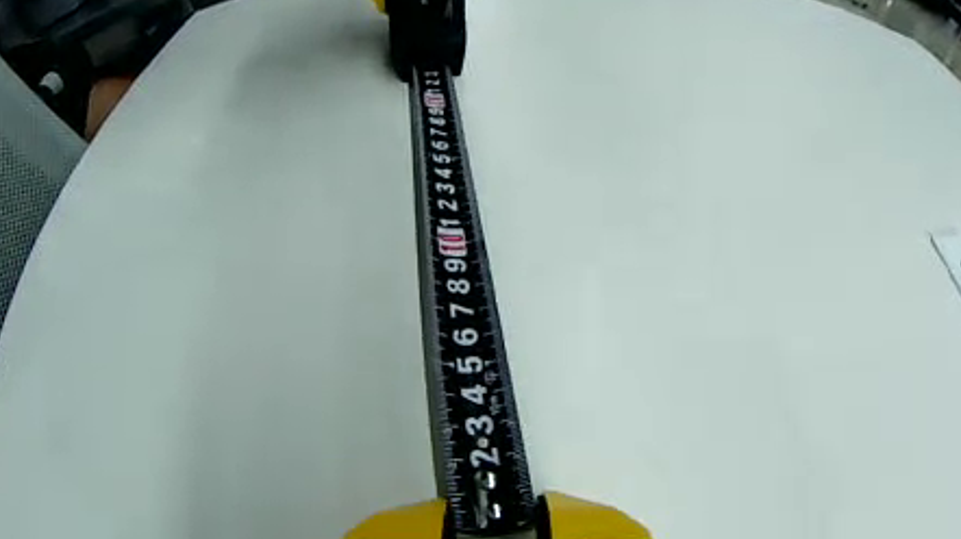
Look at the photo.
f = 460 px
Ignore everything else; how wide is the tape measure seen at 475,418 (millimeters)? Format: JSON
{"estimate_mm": 24}
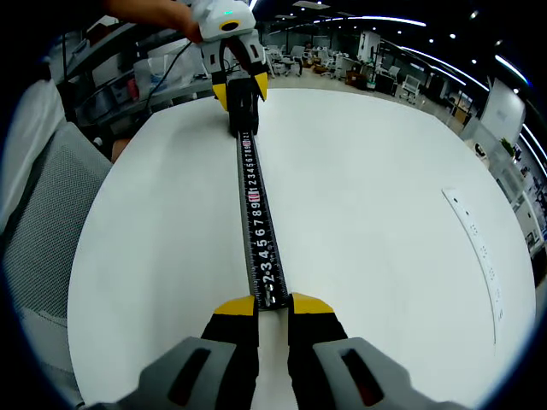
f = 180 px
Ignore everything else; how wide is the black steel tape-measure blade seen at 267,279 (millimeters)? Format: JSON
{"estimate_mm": 24}
